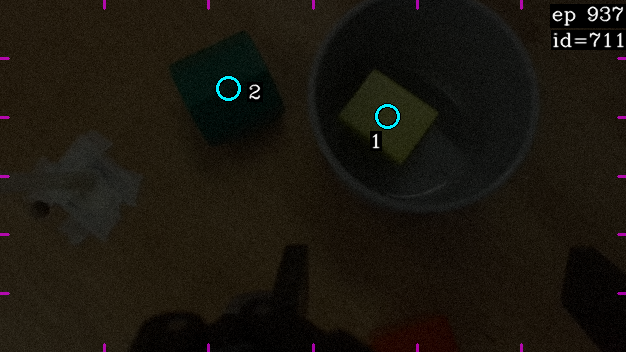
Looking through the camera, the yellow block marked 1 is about 8 inches away.
